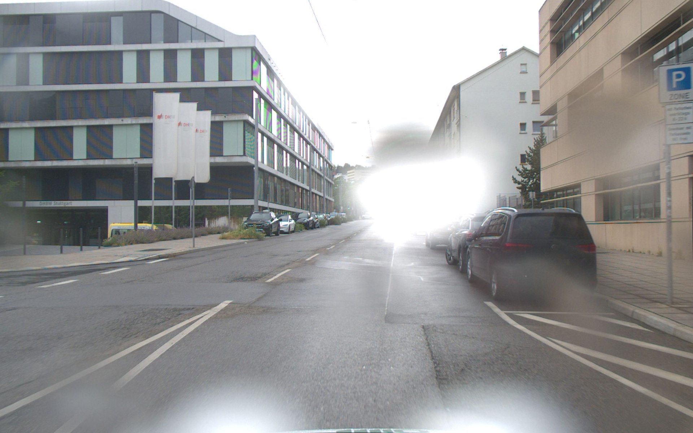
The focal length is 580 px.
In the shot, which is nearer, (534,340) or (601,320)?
(534,340)

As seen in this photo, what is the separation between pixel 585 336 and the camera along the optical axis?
749 centimetres

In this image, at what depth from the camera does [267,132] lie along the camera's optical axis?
6081 cm

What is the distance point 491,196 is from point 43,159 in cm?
4264

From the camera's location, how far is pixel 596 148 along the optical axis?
80.5ft

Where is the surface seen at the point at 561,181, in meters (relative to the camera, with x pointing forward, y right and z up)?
(29.58, 10.62, 1.51)

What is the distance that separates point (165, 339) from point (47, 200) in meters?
56.9

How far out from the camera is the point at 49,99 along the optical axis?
5738cm

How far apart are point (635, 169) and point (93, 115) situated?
51036mm

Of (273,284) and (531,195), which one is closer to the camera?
(273,284)

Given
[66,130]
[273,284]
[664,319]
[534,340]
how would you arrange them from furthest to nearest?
[66,130] > [273,284] > [664,319] > [534,340]

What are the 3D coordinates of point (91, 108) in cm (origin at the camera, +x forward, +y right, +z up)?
(5697, -2551, 973)

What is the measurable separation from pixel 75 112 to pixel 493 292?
185 ft

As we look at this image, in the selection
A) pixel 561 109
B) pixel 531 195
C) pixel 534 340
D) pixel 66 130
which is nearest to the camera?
pixel 534 340

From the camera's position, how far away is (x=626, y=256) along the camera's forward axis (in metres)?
18.6

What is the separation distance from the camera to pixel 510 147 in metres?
53.9

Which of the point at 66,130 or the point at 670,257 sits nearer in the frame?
the point at 670,257

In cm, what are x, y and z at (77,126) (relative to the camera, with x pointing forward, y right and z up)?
(5505, -2591, 775)

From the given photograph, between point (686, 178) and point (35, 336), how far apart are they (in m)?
17.0

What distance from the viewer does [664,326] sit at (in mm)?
7977

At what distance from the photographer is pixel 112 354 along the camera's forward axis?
6.53 meters

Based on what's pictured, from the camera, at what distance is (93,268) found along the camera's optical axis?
17990 mm

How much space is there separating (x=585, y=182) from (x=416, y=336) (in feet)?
69.0
